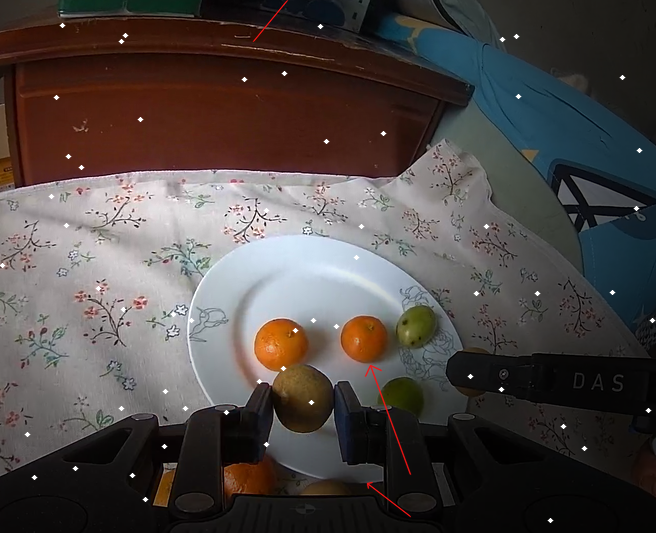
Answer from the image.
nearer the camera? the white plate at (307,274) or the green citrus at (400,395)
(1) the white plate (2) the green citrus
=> (2)
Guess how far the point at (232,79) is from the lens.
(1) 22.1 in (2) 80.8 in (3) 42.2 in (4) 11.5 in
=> (4)
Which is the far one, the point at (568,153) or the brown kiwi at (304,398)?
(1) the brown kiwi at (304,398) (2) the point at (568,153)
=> (2)
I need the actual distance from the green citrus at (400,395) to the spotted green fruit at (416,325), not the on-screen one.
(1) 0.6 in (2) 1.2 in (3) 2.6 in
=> (3)
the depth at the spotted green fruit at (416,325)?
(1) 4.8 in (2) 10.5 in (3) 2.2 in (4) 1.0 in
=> (2)
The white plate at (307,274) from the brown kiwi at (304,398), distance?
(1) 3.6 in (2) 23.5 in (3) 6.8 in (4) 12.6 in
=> (3)
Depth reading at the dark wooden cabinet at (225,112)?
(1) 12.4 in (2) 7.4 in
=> (1)
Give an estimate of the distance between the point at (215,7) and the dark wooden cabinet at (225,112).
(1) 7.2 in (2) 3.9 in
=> (1)
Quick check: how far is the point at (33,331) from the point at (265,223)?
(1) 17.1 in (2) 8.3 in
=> (2)
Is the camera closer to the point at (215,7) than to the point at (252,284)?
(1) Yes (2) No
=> (2)
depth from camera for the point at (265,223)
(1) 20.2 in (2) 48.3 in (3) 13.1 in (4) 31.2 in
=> (3)
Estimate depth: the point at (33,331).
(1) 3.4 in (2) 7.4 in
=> (2)
